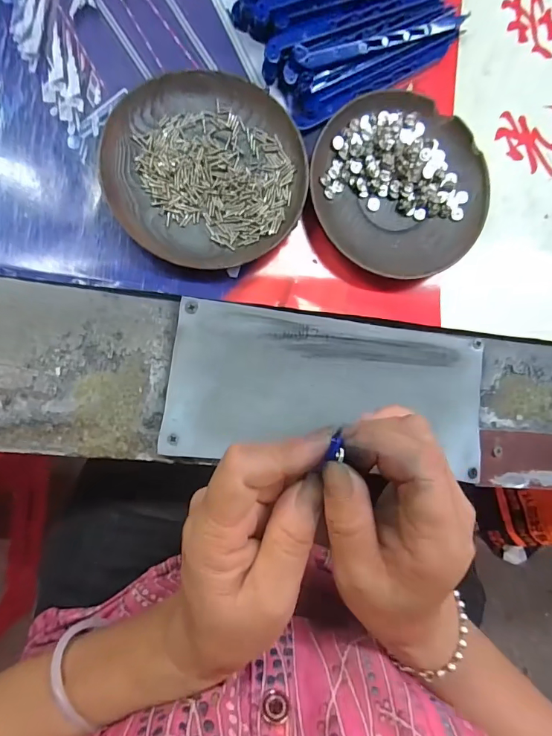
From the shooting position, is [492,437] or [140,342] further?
[492,437]

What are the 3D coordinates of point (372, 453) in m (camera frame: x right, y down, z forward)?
(0.041, 0.036, 0.177)

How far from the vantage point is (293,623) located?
26.1cm

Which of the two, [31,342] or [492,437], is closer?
[31,342]

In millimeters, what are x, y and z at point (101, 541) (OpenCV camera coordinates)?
(-136, 136, 328)

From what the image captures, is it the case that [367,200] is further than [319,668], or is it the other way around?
[367,200]

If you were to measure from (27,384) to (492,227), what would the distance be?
12.25 inches

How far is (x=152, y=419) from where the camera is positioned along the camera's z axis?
0.825 ft

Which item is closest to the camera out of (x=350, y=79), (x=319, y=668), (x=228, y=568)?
(x=228, y=568)

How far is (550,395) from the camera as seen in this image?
29.0 cm

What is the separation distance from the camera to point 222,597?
0.586 feet

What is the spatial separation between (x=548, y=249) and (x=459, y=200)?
7.8 cm

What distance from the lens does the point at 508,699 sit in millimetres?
275

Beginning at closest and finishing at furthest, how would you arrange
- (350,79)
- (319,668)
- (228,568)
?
(228,568), (319,668), (350,79)

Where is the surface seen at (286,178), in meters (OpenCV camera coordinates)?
(0.006, -0.116, 0.257)

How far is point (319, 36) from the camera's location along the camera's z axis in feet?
0.84

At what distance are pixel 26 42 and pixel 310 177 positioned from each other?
186 mm

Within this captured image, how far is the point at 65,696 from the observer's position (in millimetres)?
224

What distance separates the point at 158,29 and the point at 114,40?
0.03 metres

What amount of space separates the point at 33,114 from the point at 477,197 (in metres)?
0.28

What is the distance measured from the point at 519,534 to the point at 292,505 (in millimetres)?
756

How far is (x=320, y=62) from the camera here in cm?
25.8

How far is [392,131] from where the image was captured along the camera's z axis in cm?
26.4
